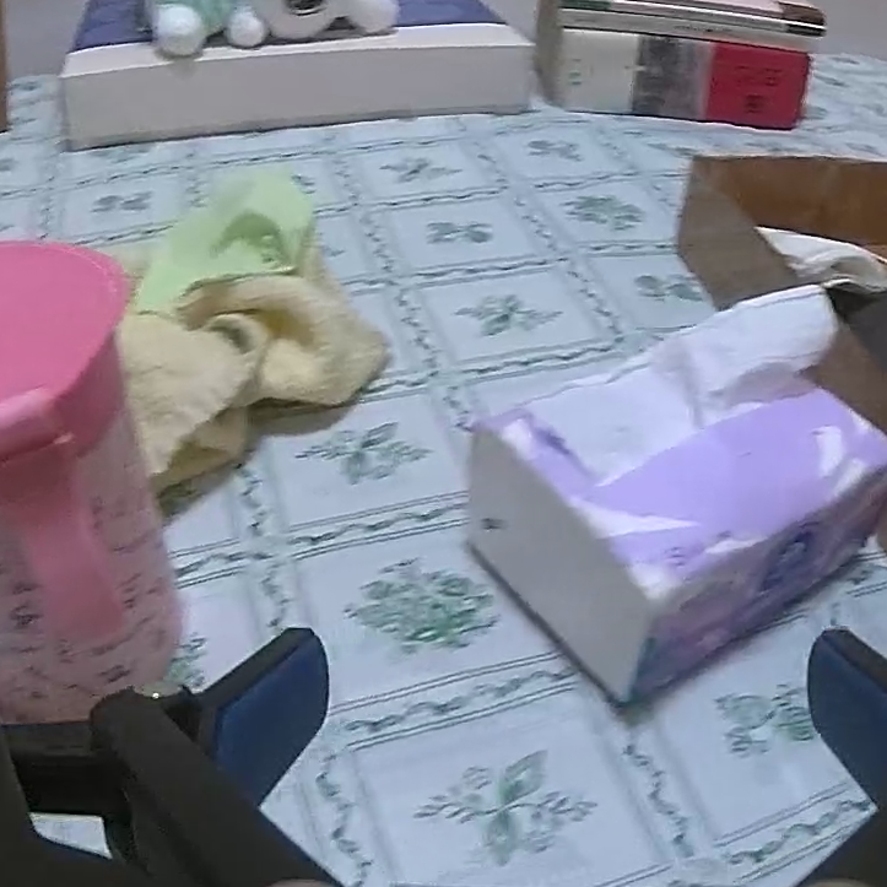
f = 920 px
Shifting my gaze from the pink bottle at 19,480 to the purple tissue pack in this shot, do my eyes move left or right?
Right
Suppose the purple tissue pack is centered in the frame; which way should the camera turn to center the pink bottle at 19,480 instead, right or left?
Left
